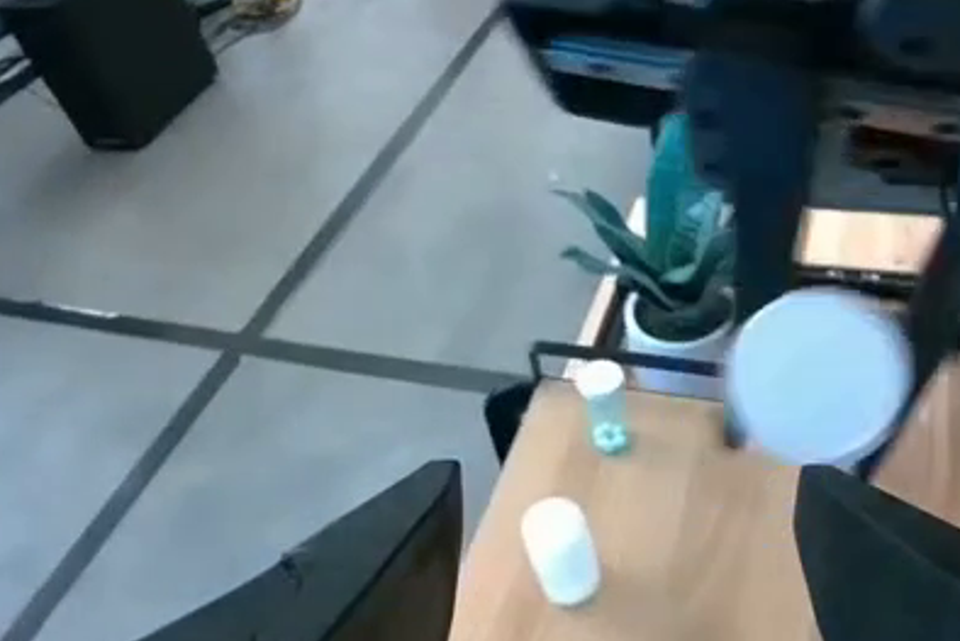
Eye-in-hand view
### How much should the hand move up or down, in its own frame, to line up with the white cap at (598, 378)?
down by 11.0 cm

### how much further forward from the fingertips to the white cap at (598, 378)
about 33.5 cm

